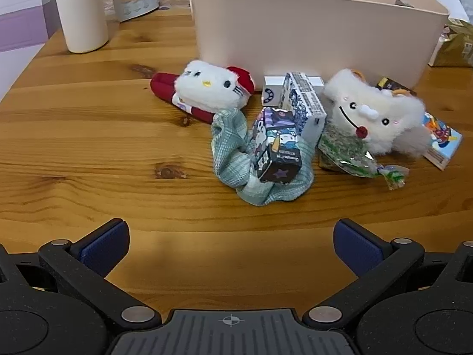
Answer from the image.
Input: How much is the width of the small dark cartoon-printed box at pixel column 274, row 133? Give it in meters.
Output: About 0.030 m, judging by the image.
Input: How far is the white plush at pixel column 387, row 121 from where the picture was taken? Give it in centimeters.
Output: Depth: 25.2 cm.
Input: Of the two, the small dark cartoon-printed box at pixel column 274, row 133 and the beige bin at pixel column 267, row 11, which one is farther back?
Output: That's the beige bin.
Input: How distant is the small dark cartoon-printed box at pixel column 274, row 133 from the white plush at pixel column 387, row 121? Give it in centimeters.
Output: 11.0 cm or so.
